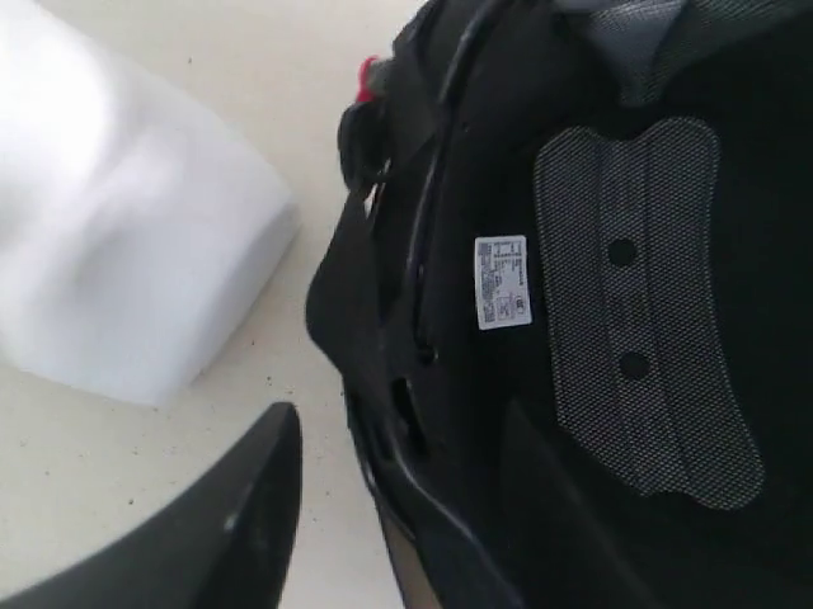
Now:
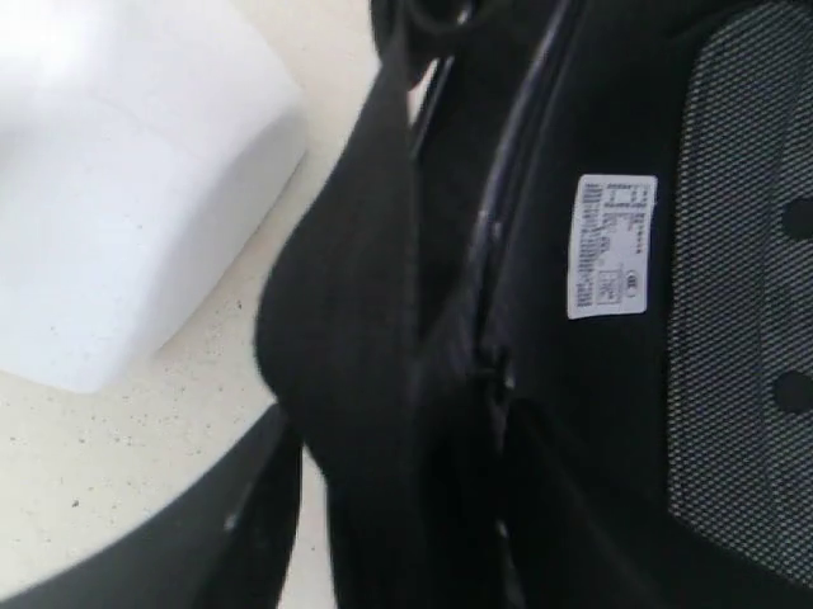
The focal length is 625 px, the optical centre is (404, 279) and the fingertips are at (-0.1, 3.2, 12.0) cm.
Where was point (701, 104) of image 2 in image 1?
[543, 189]
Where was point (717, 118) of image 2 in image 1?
[553, 196]
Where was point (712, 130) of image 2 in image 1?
[552, 203]
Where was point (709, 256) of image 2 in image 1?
[566, 282]
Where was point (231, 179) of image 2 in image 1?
[252, 251]
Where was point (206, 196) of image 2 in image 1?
[237, 263]
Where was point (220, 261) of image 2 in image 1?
[238, 314]
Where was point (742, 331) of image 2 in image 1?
[595, 329]
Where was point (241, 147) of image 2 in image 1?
[258, 231]
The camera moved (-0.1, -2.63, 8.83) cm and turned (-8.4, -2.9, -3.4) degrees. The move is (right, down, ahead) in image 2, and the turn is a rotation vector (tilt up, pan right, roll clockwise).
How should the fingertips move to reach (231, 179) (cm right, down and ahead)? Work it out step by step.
Match in image 1: (252, 251)
Lens distortion: small
Without the rotation = (252, 251) rotated by (8.4, 2.9, 3.4) degrees = (287, 151)
Disparity in x = 287 − 231 = 56 px
Pixels from centre = 287 − 404 = -117 px
Depth = (focal length × move right − pixels from centre × move ahead) ÷ disparity = (625 × (-0.1) − (-117) × 8.83) ÷ 56 = (-62.5 − (-1033.11)) ÷ 56 = 970.61 ÷ 56 = 17.3 cm
Right of the camera = (x − centre x) × depth ÷ focal length = (231 − 404) × 17.3 ÷ 625 = -4.8 cm
Down from the camera = (y − centre y) × depth ÷ focal length = (179 − 279) × 17.3 ÷ 625 = -2.8 cm
From the fingertips = (right, down, depth) − fingertips = (-4.8, -2.8, 17.3) − (-0.1, 3.2, 12.0) = (-4.7, -6.0, 5.3) cm
Between the fingers? no
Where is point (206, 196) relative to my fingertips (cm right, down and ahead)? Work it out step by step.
Match in image 1: (237, 263)
Lens distortion: small
Without the rotation = (237, 263) rotated by (8.4, 2.9, 3.4) degrees = (272, 162)
Disparity in x = 272 − 206 = 66 px
Pixels from centre = 272 − 404 = -132 px
Depth = (focal length × move right − pixels from centre × move ahead) ÷ disparity = (625 × (-0.1) − (-132) × 8.83) ÷ 66 = (-62.5 − (-1165.56)) ÷ 66 = 1103.06 ÷ 66 = 16.7 cm
Right of the camera = (x − centre x) × depth ÷ focal length = (206 − 404) × 16.7 ÷ 625 = -5.3 cm
Down from the camera = (y − centre y) × depth ÷ focal length = (196 − 279) × 16.7 ÷ 625 = -2.2 cm
From the fingertips = (right, down, depth) − fingertips = (-5.3, -2.2, 16.7) − (-0.1, 3.2, 12.0) = (-5.2, -5.4, 4.7) cm
Between the fingers? no
